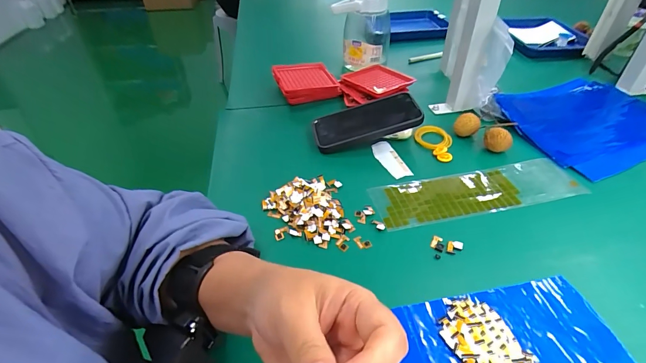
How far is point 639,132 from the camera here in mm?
527

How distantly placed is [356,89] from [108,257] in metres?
0.45

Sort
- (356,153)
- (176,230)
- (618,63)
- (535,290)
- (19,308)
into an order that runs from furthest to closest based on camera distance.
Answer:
(618,63), (356,153), (535,290), (176,230), (19,308)

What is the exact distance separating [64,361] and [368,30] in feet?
2.31

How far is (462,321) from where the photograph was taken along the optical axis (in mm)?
303

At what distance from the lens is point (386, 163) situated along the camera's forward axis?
479 mm

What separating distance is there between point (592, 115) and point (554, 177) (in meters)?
0.20

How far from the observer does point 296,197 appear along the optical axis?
416mm

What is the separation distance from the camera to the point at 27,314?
0.19 meters

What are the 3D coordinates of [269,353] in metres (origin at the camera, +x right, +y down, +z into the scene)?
(-0.032, 0.105, 0.206)

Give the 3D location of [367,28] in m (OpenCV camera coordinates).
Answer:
(0.093, -0.316, 0.700)

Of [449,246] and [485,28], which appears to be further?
[485,28]

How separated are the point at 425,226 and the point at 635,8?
2.094 feet

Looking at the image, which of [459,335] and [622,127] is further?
[622,127]

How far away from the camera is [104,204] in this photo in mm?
277

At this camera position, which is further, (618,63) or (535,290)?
(618,63)

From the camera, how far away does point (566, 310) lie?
0.31 meters

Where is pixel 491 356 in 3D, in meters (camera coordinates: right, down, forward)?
(0.140, 0.146, 0.281)

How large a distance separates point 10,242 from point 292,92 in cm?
44.8

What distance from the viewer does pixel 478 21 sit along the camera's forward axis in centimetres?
47.4

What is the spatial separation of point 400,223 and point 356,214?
0.171 ft

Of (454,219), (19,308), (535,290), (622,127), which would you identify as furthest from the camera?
(622,127)

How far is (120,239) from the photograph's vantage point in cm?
27.7
